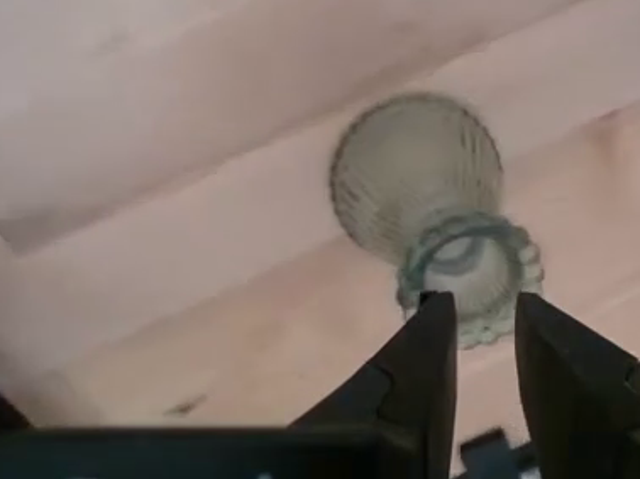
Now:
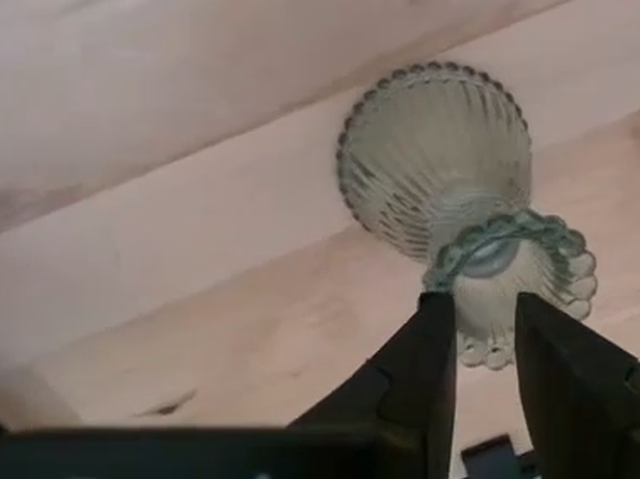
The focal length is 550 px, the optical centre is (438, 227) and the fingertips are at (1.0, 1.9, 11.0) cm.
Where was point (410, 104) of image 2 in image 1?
[390, 130]
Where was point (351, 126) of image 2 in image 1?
[340, 156]
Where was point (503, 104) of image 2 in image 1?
[471, 125]
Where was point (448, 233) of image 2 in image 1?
[413, 234]
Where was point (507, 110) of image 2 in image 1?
[475, 131]
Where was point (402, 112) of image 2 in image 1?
[383, 137]
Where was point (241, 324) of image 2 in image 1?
[248, 328]
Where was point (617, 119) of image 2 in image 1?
[576, 127]
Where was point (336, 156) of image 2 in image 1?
[328, 183]
